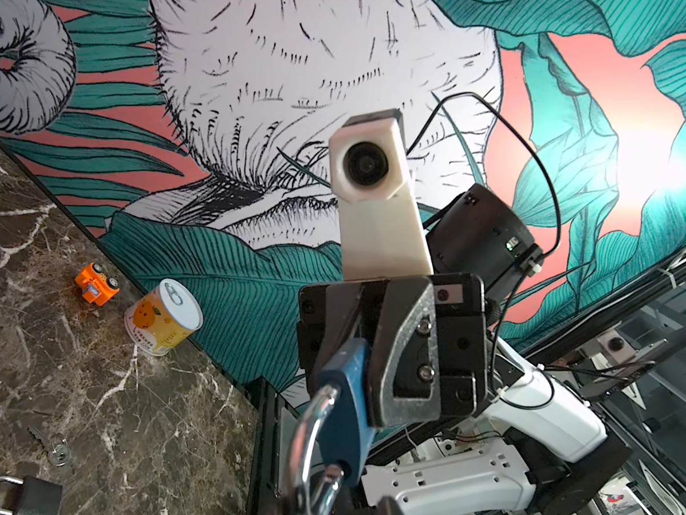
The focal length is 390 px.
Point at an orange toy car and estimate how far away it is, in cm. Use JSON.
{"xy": [99, 286], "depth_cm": 45.3}
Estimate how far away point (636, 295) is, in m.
0.709
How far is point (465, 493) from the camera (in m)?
0.421
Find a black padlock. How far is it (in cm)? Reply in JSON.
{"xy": [34, 513], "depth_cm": 28.1}
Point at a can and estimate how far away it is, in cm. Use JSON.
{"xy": [164, 317], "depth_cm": 48.0}
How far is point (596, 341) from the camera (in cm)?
73.5
